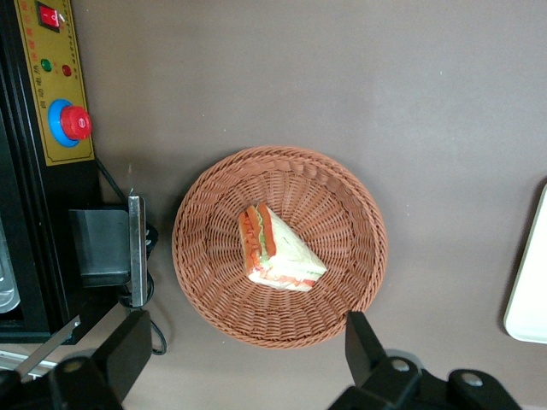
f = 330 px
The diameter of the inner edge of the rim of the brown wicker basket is 0.271 meters.
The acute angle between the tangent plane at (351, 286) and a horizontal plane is 60°.
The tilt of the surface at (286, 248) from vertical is 10°.
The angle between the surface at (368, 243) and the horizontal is 66°.
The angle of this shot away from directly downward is 13°.
